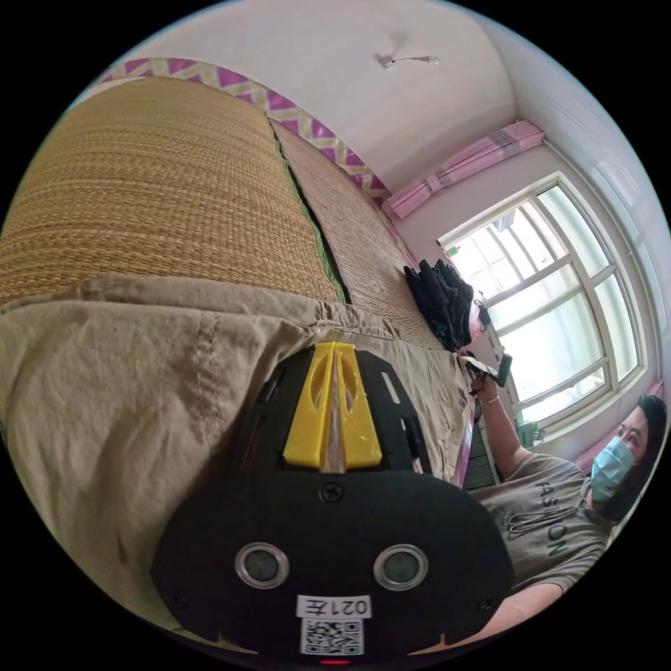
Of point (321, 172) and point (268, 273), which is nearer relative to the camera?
point (268, 273)

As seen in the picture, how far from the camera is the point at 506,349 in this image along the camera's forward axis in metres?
1.989

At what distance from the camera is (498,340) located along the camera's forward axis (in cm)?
199.7

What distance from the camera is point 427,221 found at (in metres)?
2.275

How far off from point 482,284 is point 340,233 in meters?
2.501

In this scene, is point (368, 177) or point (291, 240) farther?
point (368, 177)

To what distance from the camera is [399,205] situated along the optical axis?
226.5 centimetres

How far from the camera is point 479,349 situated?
2.089 meters

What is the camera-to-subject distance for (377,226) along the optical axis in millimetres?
1395

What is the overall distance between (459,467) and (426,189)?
9.952 feet

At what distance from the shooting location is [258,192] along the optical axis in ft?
1.128

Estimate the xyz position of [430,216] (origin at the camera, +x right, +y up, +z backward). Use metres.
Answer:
(1.301, 1.742, -2.227)

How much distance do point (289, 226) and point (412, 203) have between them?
2.774 metres

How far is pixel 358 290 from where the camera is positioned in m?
0.505

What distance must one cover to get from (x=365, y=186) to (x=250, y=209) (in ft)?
9.193

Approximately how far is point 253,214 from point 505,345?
2.896 meters

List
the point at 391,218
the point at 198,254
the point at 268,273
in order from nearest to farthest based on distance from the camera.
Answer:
the point at 198,254, the point at 268,273, the point at 391,218

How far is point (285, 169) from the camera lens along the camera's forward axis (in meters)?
0.535

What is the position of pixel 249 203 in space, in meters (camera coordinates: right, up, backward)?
(-0.170, 0.271, -0.306)

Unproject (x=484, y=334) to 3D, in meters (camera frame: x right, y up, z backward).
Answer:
(1.832, 0.096, -2.044)

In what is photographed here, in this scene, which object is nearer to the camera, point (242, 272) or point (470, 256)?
point (242, 272)

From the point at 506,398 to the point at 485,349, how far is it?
0.719 metres

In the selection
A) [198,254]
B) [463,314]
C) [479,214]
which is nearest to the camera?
[198,254]
